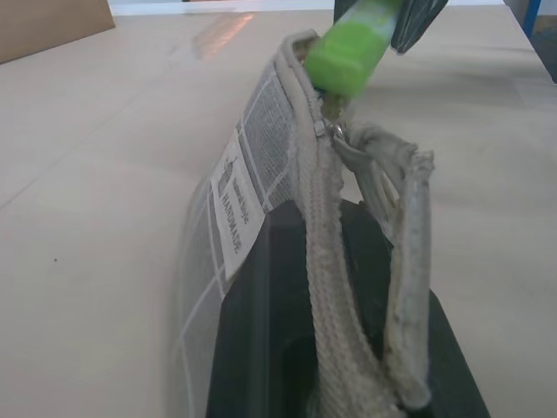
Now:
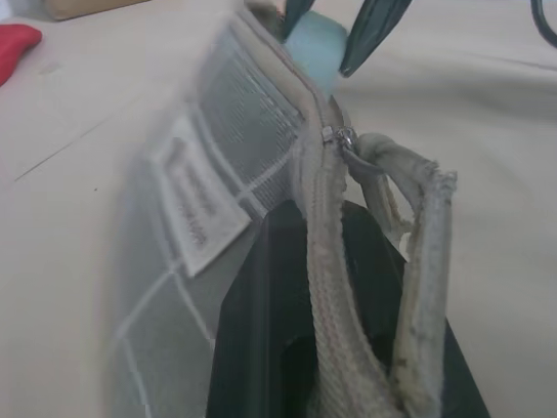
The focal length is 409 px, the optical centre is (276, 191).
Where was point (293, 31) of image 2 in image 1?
moved
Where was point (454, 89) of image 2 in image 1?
[395, 104]
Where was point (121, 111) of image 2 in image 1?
[55, 163]
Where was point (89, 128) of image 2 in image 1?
[20, 187]
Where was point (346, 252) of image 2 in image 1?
on the gripper
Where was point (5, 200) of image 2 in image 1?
out of view
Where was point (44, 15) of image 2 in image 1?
out of view
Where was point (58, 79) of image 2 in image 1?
out of view
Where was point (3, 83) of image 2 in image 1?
out of view
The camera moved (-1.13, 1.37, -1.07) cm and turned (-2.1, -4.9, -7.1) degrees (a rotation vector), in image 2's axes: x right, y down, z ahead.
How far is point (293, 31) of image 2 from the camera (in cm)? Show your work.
Same point in image 1: it moved, so can't triangulate
Depth ≈ 16.3 cm
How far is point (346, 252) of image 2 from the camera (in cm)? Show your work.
Same point in image 1: it moves with the camera, so can't triangulate
Depth ≈ 6.5 cm
